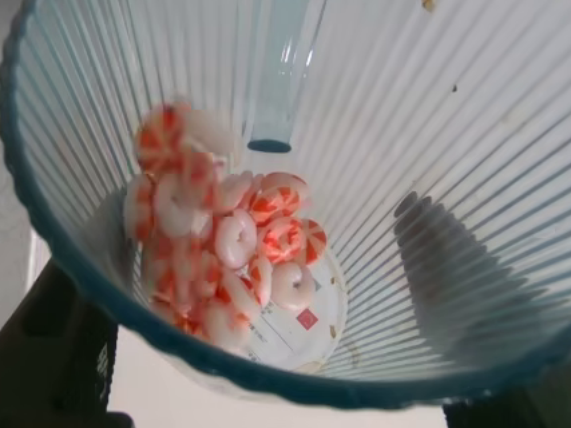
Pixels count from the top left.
(1) How far does the surface at (x=10, y=357) lie from the point of view of this shot? Answer in a sentence.
Solution: Along the camera's viewing axis, the surface at (x=10, y=357) is 67 mm out.
(2) For this image, determine the depth of the surface at (x=67, y=352). Answer in a sentence.
Solution: Seen from the camera, the surface at (x=67, y=352) lies at a depth of 70 mm.
(3) In terms of distance from the camera, does the surface at (x=31, y=352) exceed the surface at (x=12, y=260)? (Y/N)
Solution: N.
(4) What's the depth of the surface at (x=542, y=391) in this frame? Answer in a sentence.
Solution: The surface at (x=542, y=391) has a depth from the camera of 77 mm.
(5) The surface at (x=115, y=424): more than 100 mm from the lens or not? (Y/N)
Solution: N.
(6) Camera-to-surface at (x=562, y=396) range? Answer in a sentence.
Solution: Relative to the camera, the surface at (x=562, y=396) sits at a depth of 77 mm.
(7) How far is the surface at (x=542, y=391) away from the surface at (x=115, y=424)? Answer in a sentence.
Solution: distance from the surface at (x=542, y=391) to the surface at (x=115, y=424) is roughly 70 mm
